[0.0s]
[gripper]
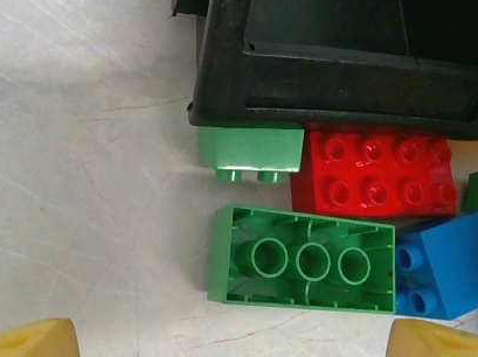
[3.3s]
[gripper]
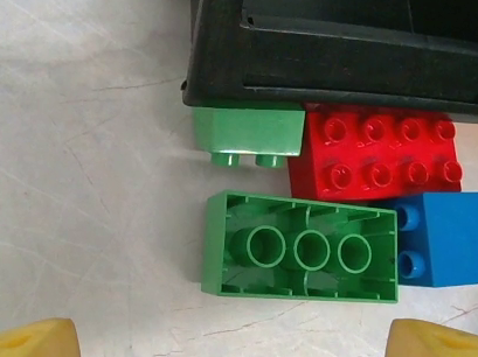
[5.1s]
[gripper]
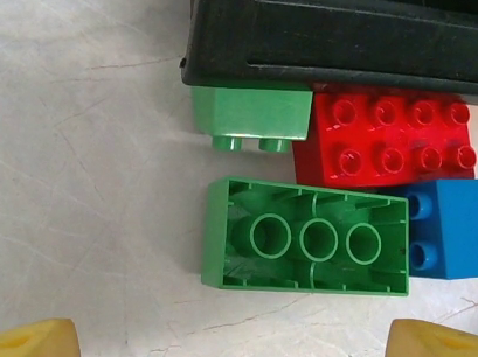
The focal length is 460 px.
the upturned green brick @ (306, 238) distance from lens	147 millimeters
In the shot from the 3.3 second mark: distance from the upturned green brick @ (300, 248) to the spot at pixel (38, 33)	114 millimeters
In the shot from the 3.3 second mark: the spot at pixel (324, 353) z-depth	167 millimeters
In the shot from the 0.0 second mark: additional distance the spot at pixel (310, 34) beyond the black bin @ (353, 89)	47 millimeters
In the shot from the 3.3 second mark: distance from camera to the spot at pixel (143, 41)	163 millimeters
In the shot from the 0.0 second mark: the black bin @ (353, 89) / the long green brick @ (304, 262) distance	62 millimeters
